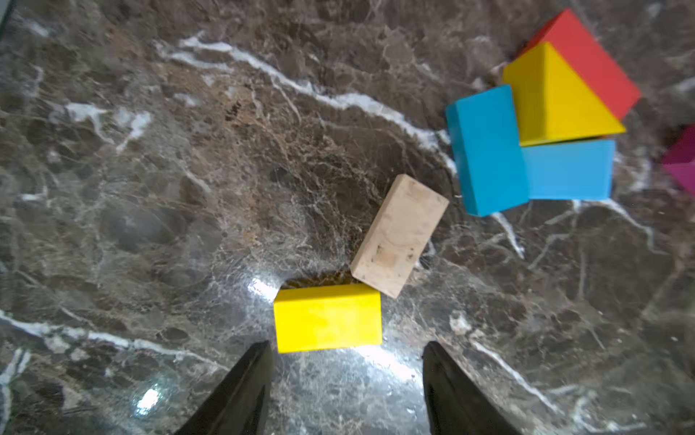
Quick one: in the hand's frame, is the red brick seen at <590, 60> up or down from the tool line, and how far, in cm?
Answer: 9.9 up
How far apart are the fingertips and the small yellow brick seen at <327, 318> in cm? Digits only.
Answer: 4.3
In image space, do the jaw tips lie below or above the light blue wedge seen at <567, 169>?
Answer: below
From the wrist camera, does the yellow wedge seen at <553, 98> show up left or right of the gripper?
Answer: right
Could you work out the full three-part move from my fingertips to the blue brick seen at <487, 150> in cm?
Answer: 7.5 right, then 5.9 up, then 6.7 forward
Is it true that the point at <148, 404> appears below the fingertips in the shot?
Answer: yes
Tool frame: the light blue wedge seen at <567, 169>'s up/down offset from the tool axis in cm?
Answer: 5.1 up
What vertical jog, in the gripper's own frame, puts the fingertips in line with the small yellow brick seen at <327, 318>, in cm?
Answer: 2.1 down
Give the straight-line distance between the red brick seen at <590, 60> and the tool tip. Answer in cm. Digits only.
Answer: 18.0
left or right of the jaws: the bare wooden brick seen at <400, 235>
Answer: right
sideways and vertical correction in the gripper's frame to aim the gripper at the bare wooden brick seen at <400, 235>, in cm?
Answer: 3.0 right, then 2.0 up
